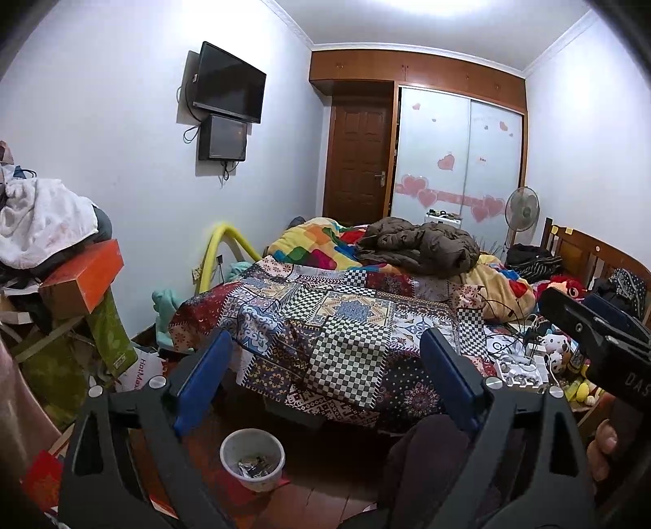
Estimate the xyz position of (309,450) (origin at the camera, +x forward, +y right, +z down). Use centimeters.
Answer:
(72.5, -5.9, 68.9)

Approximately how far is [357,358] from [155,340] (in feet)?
3.910

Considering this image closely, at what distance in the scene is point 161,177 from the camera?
3.490 ft

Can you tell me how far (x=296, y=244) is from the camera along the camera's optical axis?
1.271m

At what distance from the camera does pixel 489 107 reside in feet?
6.294

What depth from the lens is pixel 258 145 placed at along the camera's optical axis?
1875mm

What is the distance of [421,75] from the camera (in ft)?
6.585

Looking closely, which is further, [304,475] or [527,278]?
[527,278]

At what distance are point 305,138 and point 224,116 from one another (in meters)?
1.560

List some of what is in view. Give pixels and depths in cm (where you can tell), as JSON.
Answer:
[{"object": "patchwork quilt", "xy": [337, 321], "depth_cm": 75.0}, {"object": "red-brown floor", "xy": [325, 496]}, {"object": "small white bin", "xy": [252, 460], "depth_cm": 62.1}, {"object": "television", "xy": [227, 83], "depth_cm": 118.3}, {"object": "orange box", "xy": [84, 278]}, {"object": "brown jacket", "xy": [423, 248], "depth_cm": 97.4}]

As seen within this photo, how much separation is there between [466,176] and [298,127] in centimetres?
190.3

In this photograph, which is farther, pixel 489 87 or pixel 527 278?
pixel 489 87

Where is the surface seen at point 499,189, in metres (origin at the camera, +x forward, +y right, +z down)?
(2.185, 1.905, -0.806)

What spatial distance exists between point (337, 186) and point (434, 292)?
2.682 m

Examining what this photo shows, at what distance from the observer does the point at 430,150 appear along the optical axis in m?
2.297

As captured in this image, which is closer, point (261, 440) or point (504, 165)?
point (261, 440)

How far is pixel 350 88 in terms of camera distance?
2.561m

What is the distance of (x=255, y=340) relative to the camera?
649 mm
